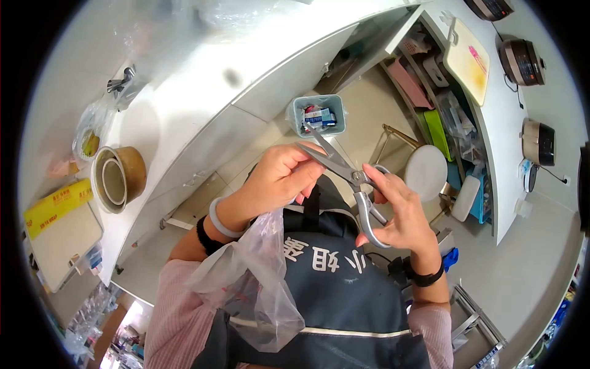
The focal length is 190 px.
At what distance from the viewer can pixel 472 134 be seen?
0.728 meters

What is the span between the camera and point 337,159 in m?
0.208

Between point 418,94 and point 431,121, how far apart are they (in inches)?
9.64

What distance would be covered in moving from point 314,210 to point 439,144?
1.222 meters

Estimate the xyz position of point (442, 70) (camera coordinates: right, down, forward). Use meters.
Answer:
(0.709, -0.618, 0.637)

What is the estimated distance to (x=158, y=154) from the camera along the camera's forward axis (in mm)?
352

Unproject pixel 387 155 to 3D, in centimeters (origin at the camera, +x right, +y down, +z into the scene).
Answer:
(64.6, -27.1, 138.6)

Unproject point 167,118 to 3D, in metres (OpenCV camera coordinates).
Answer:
(-0.322, -0.165, 0.330)

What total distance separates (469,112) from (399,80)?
1.744 feet

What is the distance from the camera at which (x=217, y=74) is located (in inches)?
12.30

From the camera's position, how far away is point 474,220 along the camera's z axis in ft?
3.556

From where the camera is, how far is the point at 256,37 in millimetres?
296

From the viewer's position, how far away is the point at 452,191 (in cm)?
100.1

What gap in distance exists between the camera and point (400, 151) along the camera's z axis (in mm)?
1391

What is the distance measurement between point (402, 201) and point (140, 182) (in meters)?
0.581

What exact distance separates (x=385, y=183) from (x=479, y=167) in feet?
3.470

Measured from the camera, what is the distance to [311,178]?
19.5 centimetres

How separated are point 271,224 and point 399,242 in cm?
17.4
